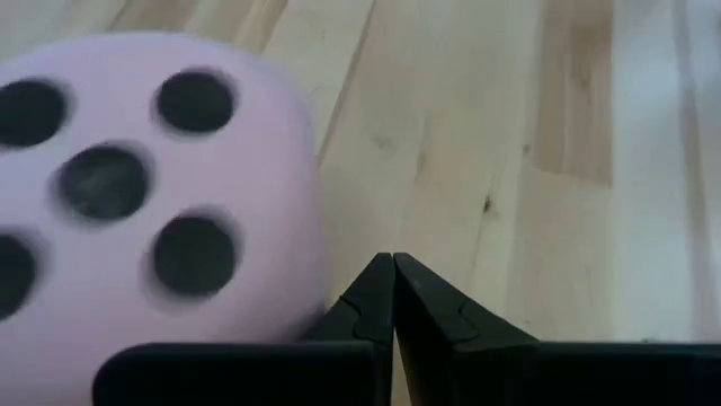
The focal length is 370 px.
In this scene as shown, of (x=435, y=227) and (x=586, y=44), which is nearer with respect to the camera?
(x=435, y=227)

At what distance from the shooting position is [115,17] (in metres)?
0.18

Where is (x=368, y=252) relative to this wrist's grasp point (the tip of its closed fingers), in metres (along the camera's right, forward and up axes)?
(-0.008, 0.038, 0.001)

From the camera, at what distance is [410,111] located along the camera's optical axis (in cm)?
17.4

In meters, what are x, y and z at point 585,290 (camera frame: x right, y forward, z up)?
(0.091, 0.148, -0.034)

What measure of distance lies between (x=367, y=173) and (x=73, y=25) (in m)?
0.17

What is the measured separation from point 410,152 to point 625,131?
0.361 ft

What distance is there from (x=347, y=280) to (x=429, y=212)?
4.5 centimetres

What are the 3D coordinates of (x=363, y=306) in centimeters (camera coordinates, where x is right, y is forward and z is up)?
(0.0, 7.1, -1.9)

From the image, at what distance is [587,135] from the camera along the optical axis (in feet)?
0.58

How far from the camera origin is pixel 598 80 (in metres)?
0.19

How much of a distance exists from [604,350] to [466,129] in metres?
0.15

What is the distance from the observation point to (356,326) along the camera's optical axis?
0.207ft

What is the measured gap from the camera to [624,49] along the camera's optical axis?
20.0 centimetres

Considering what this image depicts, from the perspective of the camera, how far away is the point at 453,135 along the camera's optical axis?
0.17 meters

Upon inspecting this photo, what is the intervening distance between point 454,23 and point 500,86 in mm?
46

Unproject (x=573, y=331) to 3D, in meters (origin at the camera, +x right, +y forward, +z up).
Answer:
(0.082, 0.141, -0.049)

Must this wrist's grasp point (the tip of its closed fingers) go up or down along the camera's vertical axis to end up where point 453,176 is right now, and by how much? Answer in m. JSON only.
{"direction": "up", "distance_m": 0.032}

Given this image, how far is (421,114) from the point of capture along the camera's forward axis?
0.17 meters

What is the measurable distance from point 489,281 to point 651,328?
0.219 ft

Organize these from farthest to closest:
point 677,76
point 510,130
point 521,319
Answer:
1. point 677,76
2. point 510,130
3. point 521,319

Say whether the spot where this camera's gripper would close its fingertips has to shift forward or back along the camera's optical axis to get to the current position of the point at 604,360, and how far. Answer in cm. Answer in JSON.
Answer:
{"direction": "back", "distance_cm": 7.4}

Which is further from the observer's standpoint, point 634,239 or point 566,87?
point 566,87

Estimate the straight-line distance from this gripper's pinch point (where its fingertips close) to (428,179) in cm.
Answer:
6.3

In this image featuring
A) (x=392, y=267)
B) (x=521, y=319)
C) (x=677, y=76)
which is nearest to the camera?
(x=392, y=267)

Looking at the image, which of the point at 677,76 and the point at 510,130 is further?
the point at 677,76

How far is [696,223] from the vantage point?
0.16 m
